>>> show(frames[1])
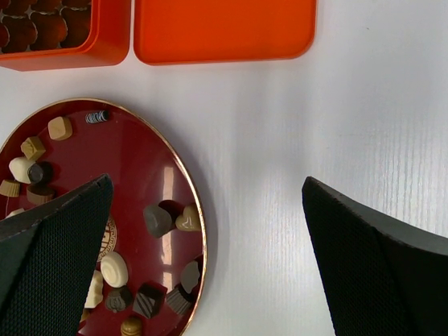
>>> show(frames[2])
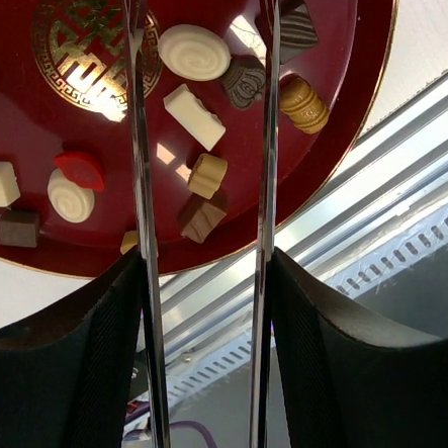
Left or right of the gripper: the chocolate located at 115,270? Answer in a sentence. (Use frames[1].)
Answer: To reach the chocolate located at 115,270, the hand has to go left.
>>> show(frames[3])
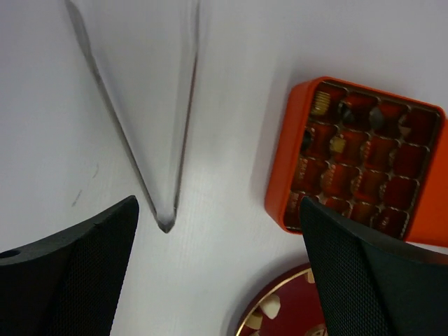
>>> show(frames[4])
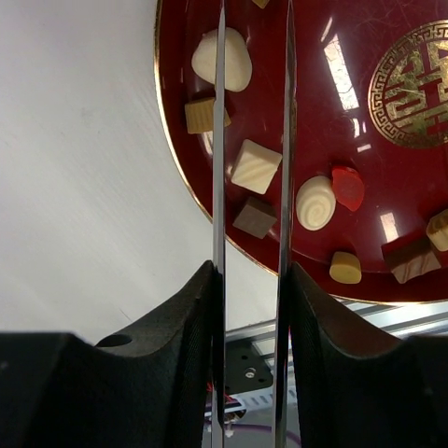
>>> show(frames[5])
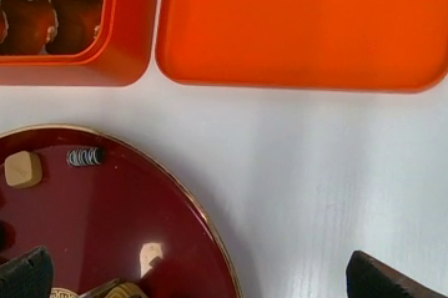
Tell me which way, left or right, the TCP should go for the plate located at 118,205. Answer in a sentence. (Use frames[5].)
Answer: Relative to my fingers, the plate located at 118,205 is on my left.
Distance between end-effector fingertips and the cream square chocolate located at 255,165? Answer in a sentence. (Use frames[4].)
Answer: The distance from the fingertips to the cream square chocolate located at 255,165 is 9.2 cm.
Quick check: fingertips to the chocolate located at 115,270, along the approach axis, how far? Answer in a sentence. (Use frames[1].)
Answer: The chocolate located at 115,270 lies ahead of the gripper tips, along the gripper axis, by 2.9 cm.
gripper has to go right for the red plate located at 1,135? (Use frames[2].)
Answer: No
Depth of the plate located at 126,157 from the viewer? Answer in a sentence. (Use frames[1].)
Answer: The camera is separated from the plate located at 126,157 by 34.6 cm.
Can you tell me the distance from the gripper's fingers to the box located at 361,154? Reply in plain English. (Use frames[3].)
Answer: Straight-line range from the fingertips to the box located at 361,154: 28.0 cm.
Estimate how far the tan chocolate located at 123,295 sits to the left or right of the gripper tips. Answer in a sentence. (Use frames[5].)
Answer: Lining my fingers up with the tan chocolate located at 123,295 takes a sideways move of 5.4 cm left.
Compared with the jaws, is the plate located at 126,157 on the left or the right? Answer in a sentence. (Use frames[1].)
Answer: To bring the tool in line with the plate located at 126,157, nudge it left.
